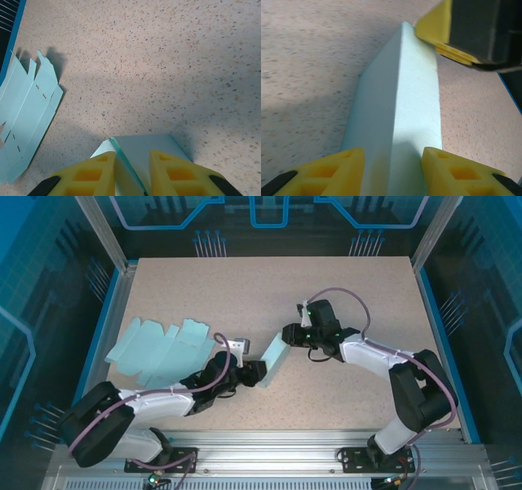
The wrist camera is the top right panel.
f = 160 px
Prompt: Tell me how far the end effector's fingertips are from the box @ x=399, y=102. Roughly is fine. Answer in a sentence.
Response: The distance separating the box @ x=399, y=102 from the fingertips is 3 cm.

